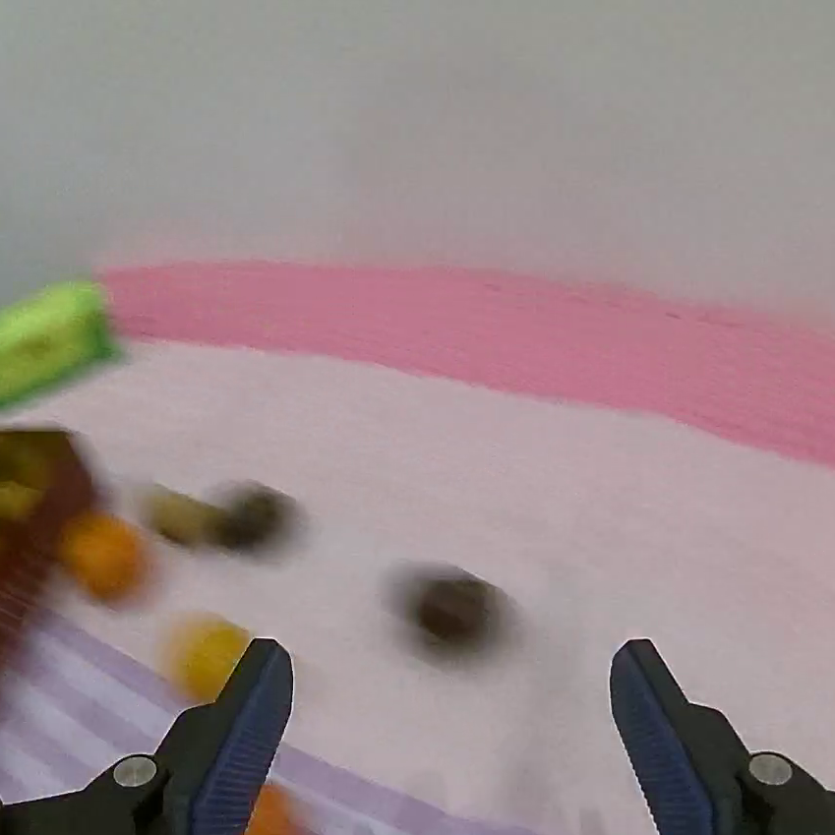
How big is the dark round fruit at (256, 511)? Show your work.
Physical size ≈ 3.2 cm
Edges: (241, 550), (266, 488)
Apparent size = √((266 − 241)² + (550 − 488)²) = 67 px
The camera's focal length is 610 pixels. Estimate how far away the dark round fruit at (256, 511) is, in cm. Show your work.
Distance = focal length × physical size / apparent size = 610 × 3.2 / 67 = 29.1 cm
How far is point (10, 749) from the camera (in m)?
0.20
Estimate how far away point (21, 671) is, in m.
0.23
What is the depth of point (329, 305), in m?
0.48
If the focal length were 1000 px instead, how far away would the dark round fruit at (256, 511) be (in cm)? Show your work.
Distance = focal length × physical size / apparent size = 1000 × 3.2 / 67 = 47.8 cm
